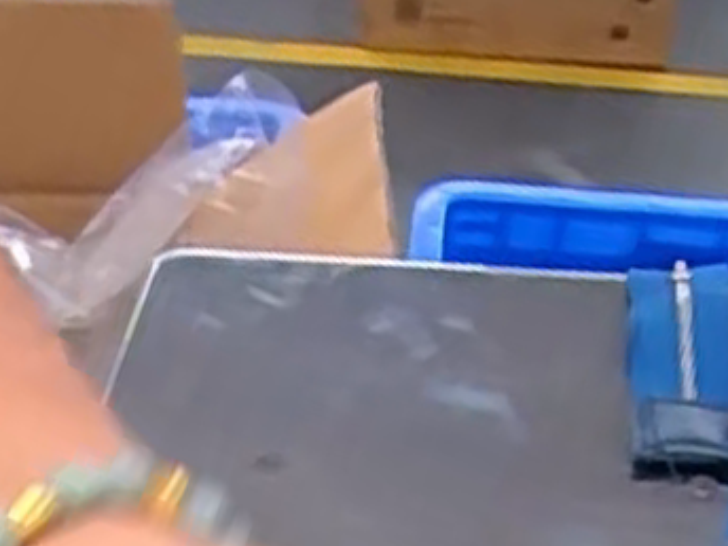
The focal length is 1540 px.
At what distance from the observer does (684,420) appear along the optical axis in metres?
0.436

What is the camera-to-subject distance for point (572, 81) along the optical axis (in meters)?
2.510

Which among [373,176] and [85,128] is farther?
[85,128]

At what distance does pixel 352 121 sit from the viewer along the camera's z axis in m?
0.816

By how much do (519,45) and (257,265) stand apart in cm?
199.1

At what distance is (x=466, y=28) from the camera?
242.1 cm

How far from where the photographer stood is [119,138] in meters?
0.883

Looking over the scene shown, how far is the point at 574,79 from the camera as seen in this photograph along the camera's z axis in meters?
2.507

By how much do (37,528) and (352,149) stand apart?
1.928ft

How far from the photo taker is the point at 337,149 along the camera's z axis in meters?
0.801

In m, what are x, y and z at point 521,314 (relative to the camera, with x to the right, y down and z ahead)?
(0.050, 0.013, 0.484)

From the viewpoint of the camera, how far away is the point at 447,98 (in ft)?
8.066

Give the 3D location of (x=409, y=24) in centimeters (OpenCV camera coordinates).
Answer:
(7.1, -38.1, 238.3)

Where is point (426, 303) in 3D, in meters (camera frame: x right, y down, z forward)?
(0.020, 0.010, 0.498)

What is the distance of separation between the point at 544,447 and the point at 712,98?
2.167 meters

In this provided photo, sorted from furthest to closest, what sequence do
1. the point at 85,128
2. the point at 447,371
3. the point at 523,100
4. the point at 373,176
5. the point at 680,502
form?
the point at 523,100, the point at 85,128, the point at 373,176, the point at 447,371, the point at 680,502

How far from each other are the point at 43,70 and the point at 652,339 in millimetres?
522

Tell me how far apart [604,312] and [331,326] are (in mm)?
86

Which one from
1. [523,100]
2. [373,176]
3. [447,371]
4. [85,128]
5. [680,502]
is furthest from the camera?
[523,100]

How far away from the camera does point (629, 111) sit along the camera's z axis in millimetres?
2554

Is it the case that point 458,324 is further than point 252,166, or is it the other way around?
point 252,166

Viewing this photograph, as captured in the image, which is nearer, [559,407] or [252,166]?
[559,407]
